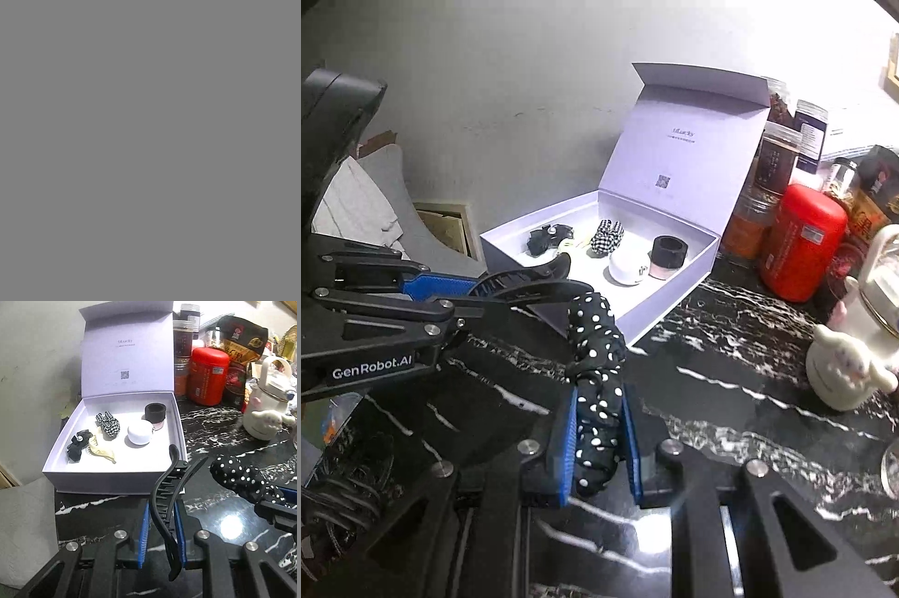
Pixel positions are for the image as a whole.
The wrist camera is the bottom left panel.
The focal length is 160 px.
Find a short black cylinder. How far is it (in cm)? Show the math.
Position in the image: (155, 411)
Opposite edges: (144, 414), (165, 415)
Span in the image = sqrt((165 - 144)**2 + (415 - 414)**2) = 21 px
Real span ~ 4.1 cm
Distance from the camera = focal length * real span / span in the image = 160 * 4.1 / 21 = 31.2 cm
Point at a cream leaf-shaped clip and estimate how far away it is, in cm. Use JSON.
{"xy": [102, 449], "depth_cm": 28.1}
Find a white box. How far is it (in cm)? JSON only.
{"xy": [115, 476], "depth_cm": 20.6}
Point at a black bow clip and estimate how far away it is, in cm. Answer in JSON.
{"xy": [77, 446], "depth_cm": 26.3}
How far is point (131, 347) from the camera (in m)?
0.296
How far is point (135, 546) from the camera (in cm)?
7.2
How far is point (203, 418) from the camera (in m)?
0.377
